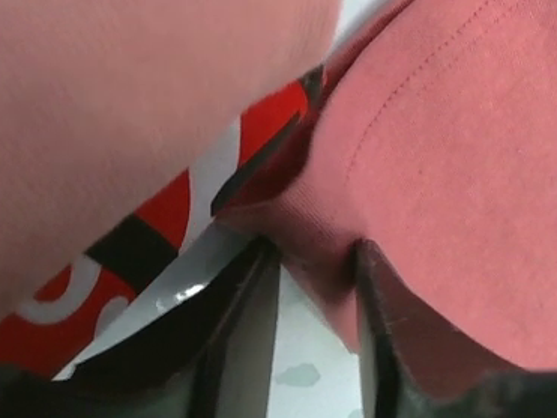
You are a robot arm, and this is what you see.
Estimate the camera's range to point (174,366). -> Estimated at 7.8 centimeters.
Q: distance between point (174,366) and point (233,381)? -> roughly 1.8 centimeters
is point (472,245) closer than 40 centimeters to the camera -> yes
